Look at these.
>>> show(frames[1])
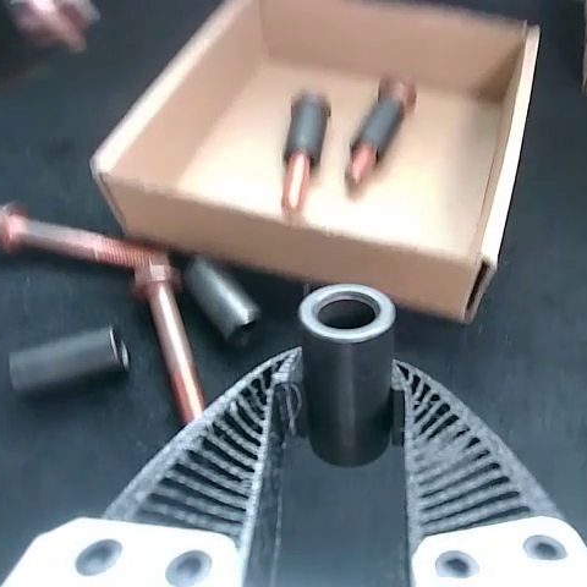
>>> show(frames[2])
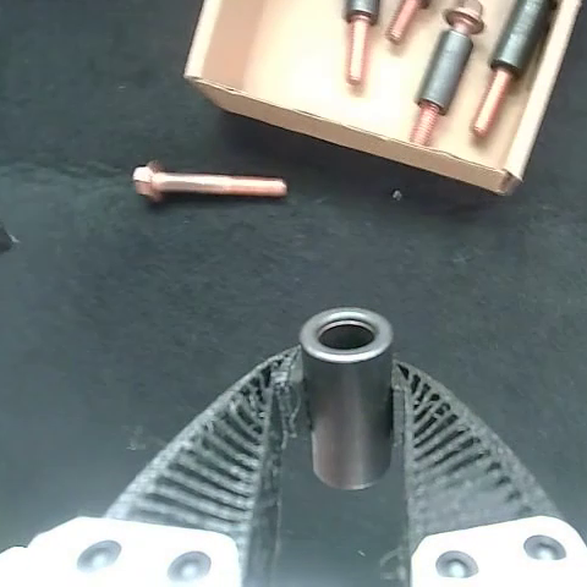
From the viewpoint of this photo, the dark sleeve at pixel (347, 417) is 12 centimeters away.
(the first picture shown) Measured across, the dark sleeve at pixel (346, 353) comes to 2 centimeters.
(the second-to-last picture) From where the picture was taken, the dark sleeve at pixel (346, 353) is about 11 centimeters away.
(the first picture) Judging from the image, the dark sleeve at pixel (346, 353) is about 4 centimeters long.
